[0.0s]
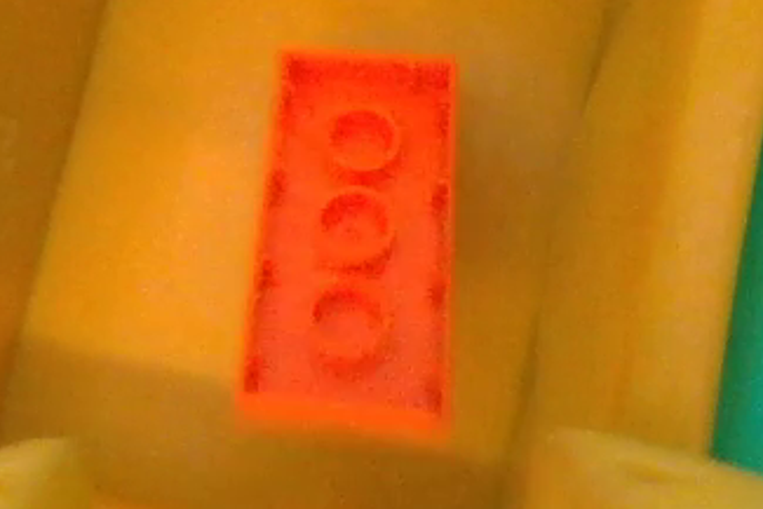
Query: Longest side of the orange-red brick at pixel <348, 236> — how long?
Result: Looks like 0.055 m.
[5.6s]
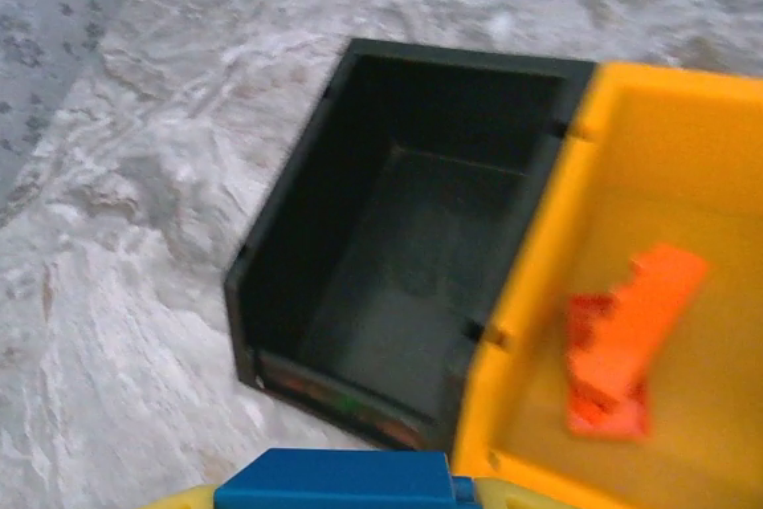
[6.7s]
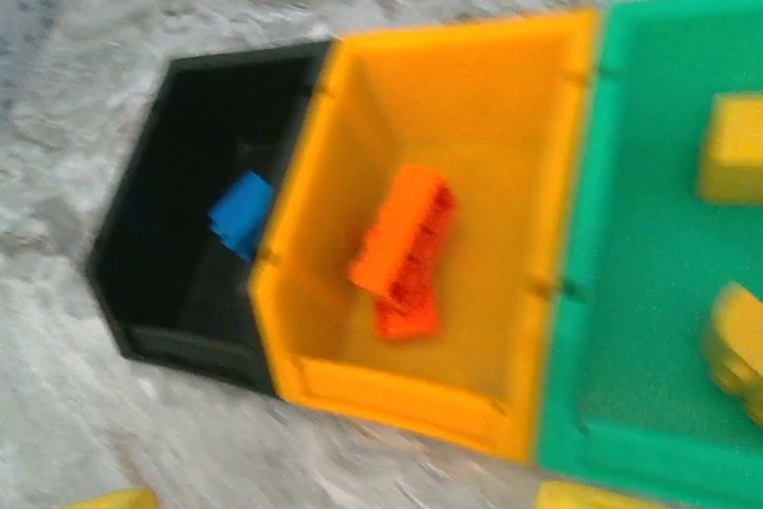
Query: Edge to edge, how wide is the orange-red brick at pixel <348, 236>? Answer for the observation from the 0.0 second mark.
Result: Just about 0.029 m.
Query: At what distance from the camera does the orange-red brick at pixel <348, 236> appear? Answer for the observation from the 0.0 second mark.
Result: 0.139 m or so.
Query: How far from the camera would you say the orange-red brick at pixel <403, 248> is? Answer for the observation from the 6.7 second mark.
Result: Maybe 0.238 m.
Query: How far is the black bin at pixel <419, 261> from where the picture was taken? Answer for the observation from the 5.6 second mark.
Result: I'd estimate 0.290 m.
